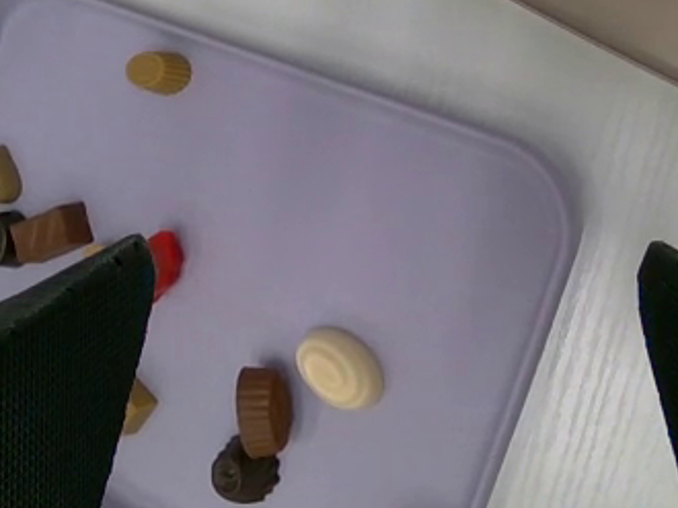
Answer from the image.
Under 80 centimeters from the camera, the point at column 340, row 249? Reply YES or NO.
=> YES.
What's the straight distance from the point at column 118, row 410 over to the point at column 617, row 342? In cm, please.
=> 20.4 centimeters.
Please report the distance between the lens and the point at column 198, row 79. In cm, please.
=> 35.8 centimeters.
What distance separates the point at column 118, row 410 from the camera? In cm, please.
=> 13.9 centimeters.
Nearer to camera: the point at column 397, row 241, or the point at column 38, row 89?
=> The point at column 397, row 241.
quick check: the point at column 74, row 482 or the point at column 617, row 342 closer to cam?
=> The point at column 74, row 482.
